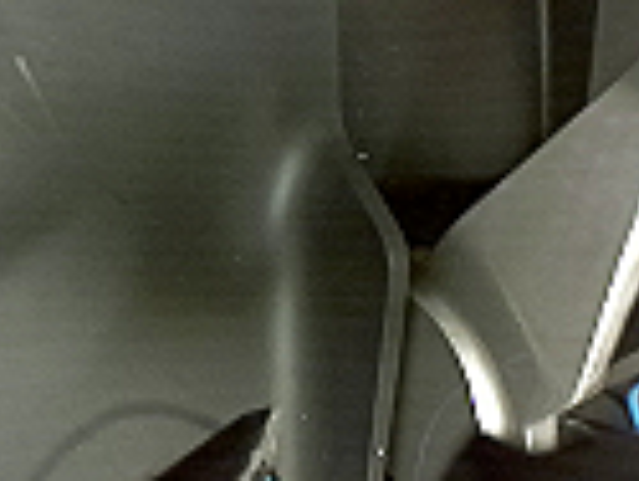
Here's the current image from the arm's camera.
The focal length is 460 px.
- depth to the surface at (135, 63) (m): 0.161
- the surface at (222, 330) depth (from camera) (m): 0.193
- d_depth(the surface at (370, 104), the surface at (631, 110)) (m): 0.114
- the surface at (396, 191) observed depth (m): 0.266
